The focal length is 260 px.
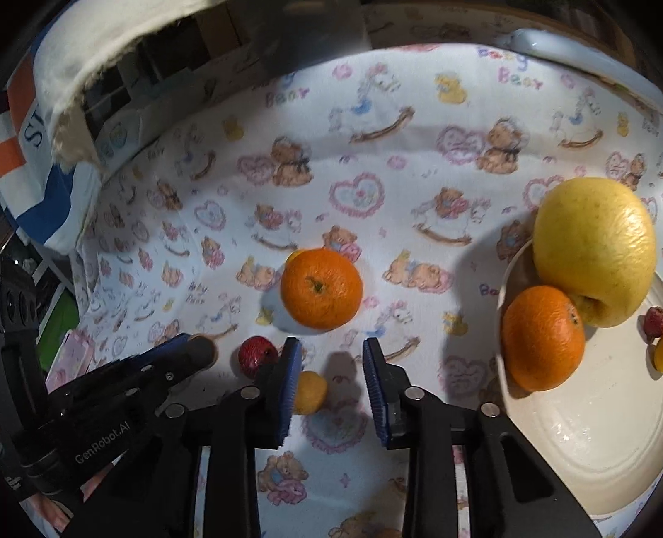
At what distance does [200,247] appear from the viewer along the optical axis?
0.235 metres

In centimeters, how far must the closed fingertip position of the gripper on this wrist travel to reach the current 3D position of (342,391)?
2.7

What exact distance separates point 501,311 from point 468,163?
85mm

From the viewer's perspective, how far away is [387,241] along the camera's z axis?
0.178 meters

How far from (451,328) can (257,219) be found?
16.2 centimetres

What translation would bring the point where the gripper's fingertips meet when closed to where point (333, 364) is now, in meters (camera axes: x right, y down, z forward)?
(0.000, 0.014, 0.017)

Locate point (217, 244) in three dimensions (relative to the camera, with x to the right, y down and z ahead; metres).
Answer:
(-0.110, -0.034, 0.227)

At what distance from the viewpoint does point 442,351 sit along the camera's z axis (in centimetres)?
13.2

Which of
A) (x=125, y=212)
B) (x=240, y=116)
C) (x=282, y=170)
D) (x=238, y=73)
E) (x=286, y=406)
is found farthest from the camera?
(x=125, y=212)

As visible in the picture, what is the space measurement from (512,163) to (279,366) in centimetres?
16.6

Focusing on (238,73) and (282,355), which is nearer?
(282,355)

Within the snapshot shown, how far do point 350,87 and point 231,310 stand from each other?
183 mm

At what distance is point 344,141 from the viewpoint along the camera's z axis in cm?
13.2

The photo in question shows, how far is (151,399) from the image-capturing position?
0.276 feet

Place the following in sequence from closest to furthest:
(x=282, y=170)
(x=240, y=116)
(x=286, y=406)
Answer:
(x=286, y=406) → (x=240, y=116) → (x=282, y=170)

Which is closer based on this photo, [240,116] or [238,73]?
[240,116]

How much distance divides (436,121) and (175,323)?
10.30 inches

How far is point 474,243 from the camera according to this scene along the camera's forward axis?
15.9 cm

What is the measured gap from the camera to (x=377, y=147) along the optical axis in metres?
0.131

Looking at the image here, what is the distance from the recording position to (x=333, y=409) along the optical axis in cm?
12.7

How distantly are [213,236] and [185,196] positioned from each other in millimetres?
48

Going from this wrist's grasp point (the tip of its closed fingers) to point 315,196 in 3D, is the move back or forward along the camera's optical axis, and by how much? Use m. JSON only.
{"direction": "forward", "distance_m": 0.037}

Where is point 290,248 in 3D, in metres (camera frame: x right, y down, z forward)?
(-0.034, -0.025, 0.205)

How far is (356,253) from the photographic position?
19.0 centimetres

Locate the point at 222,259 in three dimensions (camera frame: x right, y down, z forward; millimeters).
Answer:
(-106, -20, 232)

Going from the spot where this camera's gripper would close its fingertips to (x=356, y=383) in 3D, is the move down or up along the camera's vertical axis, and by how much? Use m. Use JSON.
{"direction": "down", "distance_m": 0.022}

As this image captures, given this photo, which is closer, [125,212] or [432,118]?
[432,118]
